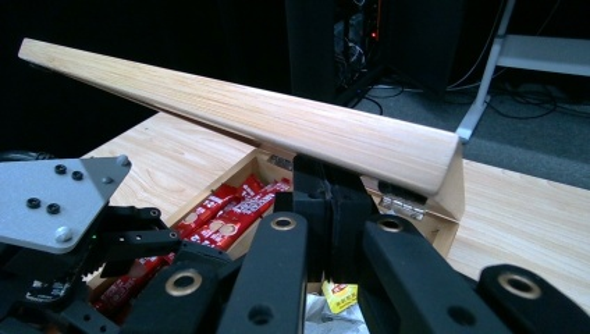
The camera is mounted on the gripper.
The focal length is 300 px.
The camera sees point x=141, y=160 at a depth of 51 cm.
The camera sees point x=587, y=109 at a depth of 150 cm.
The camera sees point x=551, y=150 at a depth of 130 cm.
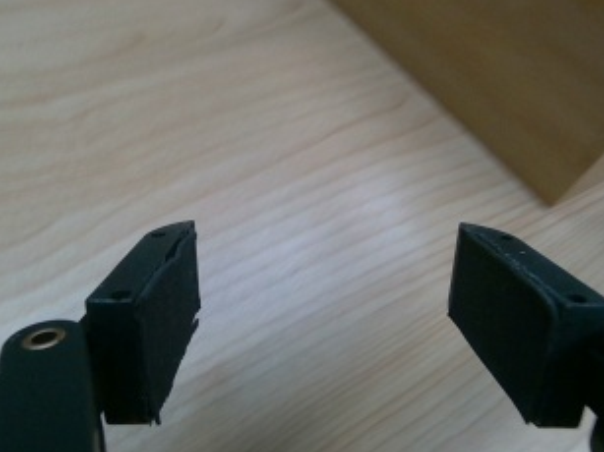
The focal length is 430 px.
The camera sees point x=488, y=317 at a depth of 8 cm.
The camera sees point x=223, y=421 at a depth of 12 cm.
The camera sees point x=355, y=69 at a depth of 22 cm.
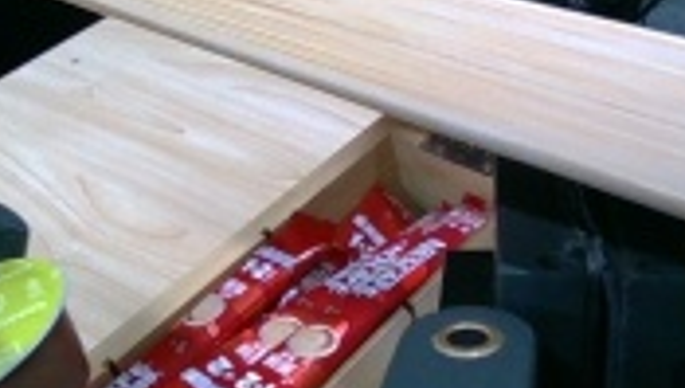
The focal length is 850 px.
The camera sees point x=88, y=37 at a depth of 66 cm.
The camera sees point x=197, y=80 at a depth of 57 cm.
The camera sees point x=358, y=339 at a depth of 27 cm.
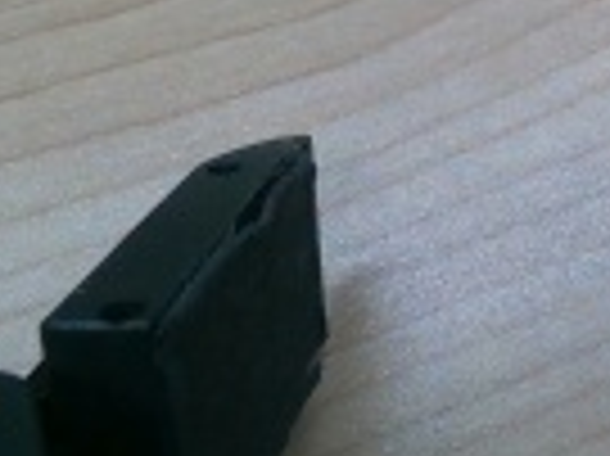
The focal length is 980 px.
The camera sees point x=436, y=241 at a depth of 11 cm.
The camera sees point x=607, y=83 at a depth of 12 cm.
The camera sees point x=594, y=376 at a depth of 10 cm.
